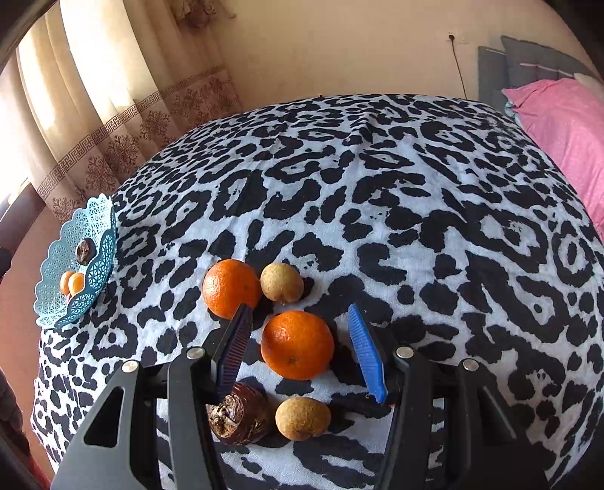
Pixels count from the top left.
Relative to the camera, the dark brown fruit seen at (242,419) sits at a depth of 3.7 inches.
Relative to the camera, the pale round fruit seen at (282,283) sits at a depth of 5.5 inches.
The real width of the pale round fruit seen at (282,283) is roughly 1.1 inches.
